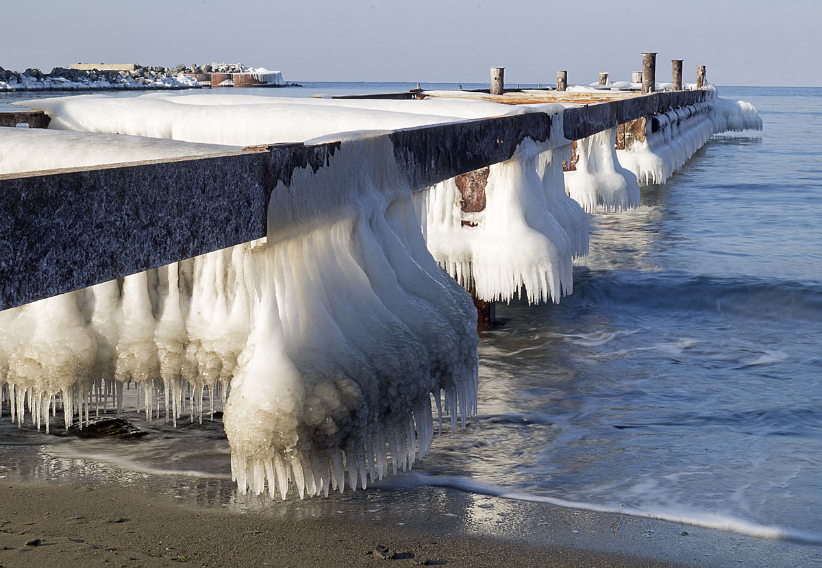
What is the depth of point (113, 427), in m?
3.93
